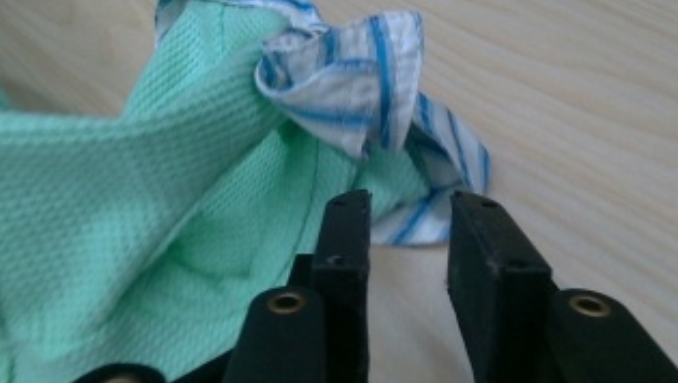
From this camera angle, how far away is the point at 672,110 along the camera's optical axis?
6.47 inches

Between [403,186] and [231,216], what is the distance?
0.176 feet

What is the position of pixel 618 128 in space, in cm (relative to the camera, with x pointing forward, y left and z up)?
(16.3, -10.1, 2.3)

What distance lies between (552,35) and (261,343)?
0.185 metres

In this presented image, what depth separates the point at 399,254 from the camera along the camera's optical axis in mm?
146

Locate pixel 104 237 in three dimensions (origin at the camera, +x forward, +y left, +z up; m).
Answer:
(0.133, 0.065, -0.013)

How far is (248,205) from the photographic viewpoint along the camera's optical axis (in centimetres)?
14.6

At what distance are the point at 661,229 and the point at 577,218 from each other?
2.5 centimetres

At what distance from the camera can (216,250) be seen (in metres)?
0.142

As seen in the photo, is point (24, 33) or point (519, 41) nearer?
point (519, 41)

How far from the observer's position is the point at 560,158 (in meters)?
0.160

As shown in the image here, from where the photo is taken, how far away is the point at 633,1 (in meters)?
0.197

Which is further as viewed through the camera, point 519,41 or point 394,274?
point 519,41

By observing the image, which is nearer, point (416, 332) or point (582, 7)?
point (416, 332)

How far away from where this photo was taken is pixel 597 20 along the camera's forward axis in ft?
0.635

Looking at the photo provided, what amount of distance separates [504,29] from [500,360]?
6.46 inches

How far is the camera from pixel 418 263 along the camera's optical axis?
14.6cm
